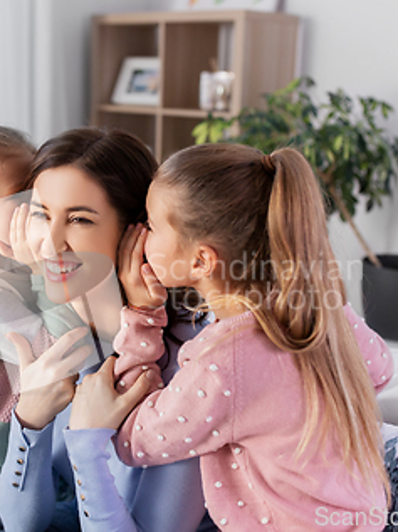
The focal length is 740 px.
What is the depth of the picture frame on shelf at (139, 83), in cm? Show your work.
Edge pixels: (136, 56), (136, 104)
True size ≈ 19.4 cm
Size in the image = 104 - 56 = 48 px
Distance from the camera = focal length · true size / size in the image = 740 · 19.4 / 48 = 299.1 cm
